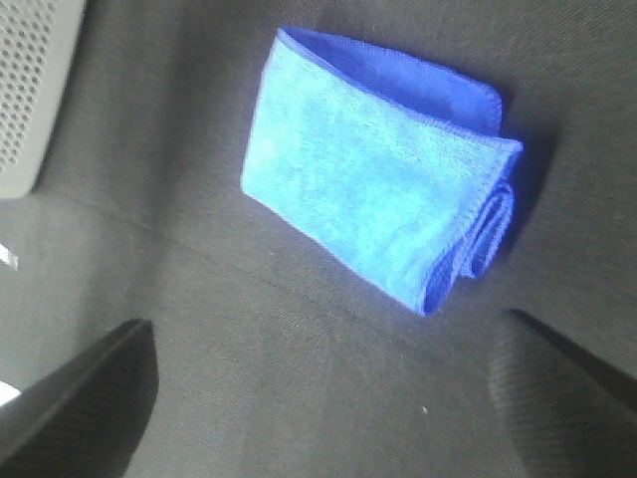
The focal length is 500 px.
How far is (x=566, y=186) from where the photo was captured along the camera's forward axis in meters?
0.275

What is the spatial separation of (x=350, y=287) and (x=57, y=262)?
347mm

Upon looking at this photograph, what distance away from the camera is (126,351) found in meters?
0.102

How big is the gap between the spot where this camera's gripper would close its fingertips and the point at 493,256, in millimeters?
197

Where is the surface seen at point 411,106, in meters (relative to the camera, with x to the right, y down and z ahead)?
(0.057, -0.071, 0.307)

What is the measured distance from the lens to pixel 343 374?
353 millimetres

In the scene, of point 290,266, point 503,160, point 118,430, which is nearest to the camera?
point 118,430

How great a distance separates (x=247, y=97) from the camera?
391 millimetres

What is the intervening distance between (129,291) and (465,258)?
330 millimetres

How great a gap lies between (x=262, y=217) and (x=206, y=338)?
12.1 cm

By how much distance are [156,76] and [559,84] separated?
1.075 ft

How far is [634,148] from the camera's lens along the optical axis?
10.16 inches

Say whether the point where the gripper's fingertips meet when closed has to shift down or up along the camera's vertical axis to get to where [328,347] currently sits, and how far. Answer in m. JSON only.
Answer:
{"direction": "down", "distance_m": 0.059}

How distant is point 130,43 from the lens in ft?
1.498

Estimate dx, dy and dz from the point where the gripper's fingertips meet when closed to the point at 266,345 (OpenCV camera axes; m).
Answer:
(-0.041, 0.065, 0.270)

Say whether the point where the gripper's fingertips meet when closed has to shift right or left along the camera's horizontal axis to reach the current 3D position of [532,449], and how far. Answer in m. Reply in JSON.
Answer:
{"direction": "right", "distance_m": 0.043}

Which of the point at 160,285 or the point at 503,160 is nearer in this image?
the point at 503,160

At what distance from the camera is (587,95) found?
0.879ft

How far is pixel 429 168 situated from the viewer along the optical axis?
270mm

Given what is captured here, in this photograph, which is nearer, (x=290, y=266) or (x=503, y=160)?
(x=503, y=160)

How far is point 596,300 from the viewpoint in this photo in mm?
269

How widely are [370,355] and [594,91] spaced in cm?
20.9

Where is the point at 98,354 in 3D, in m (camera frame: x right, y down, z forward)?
(-0.043, 0.026, 0.097)

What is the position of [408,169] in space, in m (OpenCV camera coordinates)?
(0.050, -0.029, 0.278)

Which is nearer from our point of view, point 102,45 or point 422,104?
point 422,104

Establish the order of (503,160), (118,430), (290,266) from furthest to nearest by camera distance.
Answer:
(290,266)
(503,160)
(118,430)

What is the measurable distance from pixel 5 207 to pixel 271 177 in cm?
40.9
